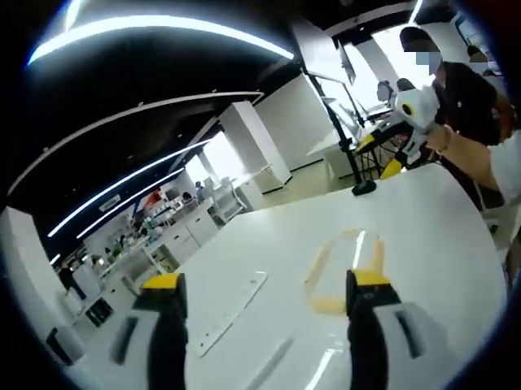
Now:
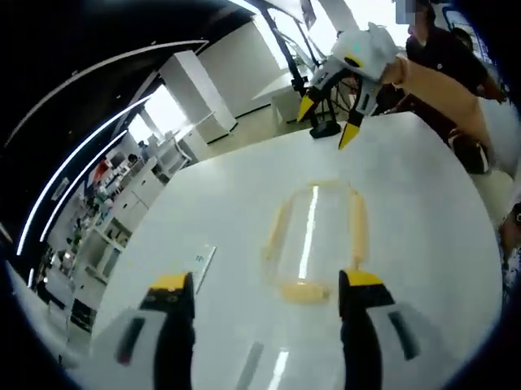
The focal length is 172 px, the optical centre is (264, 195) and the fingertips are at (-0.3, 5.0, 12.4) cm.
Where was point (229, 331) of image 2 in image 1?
[267, 332]
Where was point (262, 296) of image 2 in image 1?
[300, 308]
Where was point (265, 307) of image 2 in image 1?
[301, 315]
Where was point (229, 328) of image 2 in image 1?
[268, 330]
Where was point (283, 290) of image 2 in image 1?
[316, 304]
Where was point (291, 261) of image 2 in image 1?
[325, 284]
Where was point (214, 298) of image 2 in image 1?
[260, 310]
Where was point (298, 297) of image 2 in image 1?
[327, 309]
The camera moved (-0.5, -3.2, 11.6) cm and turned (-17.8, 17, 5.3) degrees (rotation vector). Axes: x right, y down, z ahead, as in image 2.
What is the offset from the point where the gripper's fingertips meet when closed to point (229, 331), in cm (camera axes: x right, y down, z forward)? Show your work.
Same point in image 1: (267, 332)
Lens distortion: significant, but it mostly cancels in the depth
Without the rotation = (267, 332) rotated by (17.8, -17, -5.3) degrees = (227, 264)
Shift in y = 264 - 331 = -67 px
Pixels from centre = 264 - 195 = 69 px
Depth = (focal length · move down - pixels from centre · move ahead) / shift = (172 · (-3.2) - 69 · 11.6) / (-67) = (-550.4 - 800.4) / (-67) = -1350.8 / (-67) = 20.2 cm
Right of the camera ≈ -5.3 cm
Down from the camera ≈ 21.2 cm
Offset = (right, down, depth) - fingertips = (-5.3, 21.2, 20.2) - (-0.3, 5.0, 12.4) = (-5.0, 16.2, 7.8) cm
If I closed now, would that point be between the fingertips? no
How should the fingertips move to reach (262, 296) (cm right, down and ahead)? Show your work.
Same point in image 1: (300, 308)
Lens distortion: too large to triangulate
Depth ≈ 23.0 cm
Right of the camera ≈ -0.3 cm
Down from the camera ≈ 15.4 cm
Offset = (right, down, depth) - fingertips = (-0.3, 15.4, 23.0) - (-0.3, 5.0, 12.4) = (0.0, 10.4, 10.6) cm
If I closed now, would that point be between the fingertips? no
